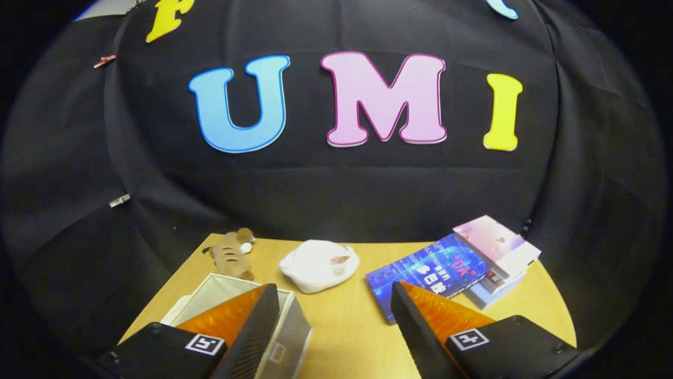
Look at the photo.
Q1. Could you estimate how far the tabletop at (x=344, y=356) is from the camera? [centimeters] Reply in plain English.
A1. The tabletop at (x=344, y=356) appears at a camera distance of 35 centimeters.

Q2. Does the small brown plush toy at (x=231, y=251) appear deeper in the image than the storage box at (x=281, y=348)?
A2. yes

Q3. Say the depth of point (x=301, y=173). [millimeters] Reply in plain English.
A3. The estimated depth of point (x=301, y=173) from the camera is 712 millimeters.

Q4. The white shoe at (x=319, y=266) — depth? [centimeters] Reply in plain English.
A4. Seen from the camera, the white shoe at (x=319, y=266) lies at a depth of 49 centimeters.

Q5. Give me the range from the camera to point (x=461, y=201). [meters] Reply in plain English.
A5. The depth of point (x=461, y=201) is 0.73 meters.

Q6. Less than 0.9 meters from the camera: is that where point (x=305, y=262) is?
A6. yes

